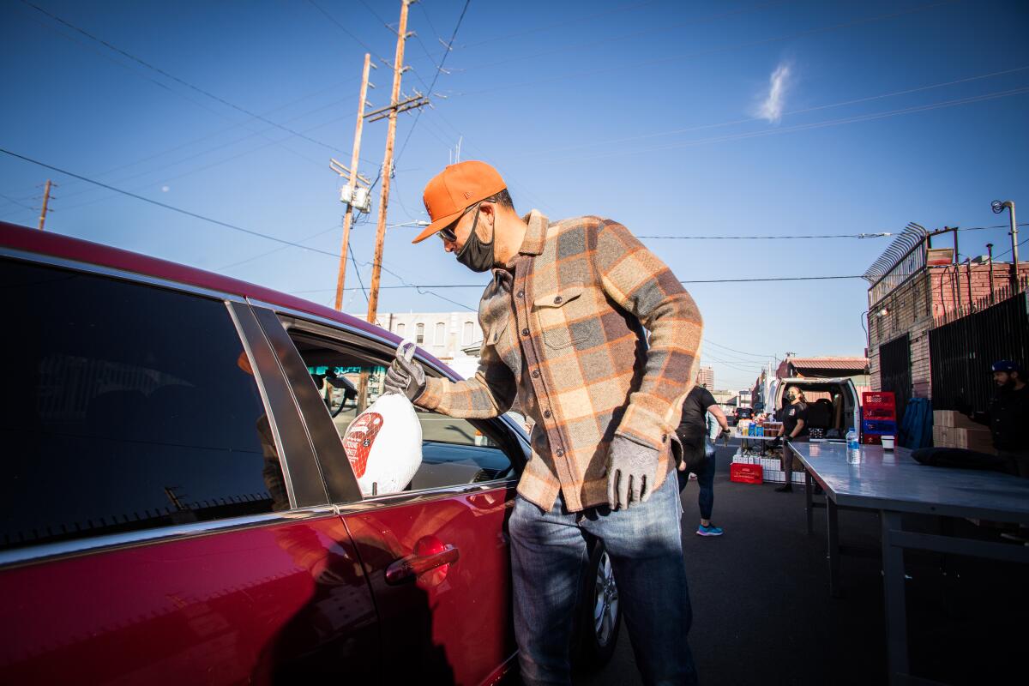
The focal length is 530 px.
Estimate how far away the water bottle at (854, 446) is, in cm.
467.6
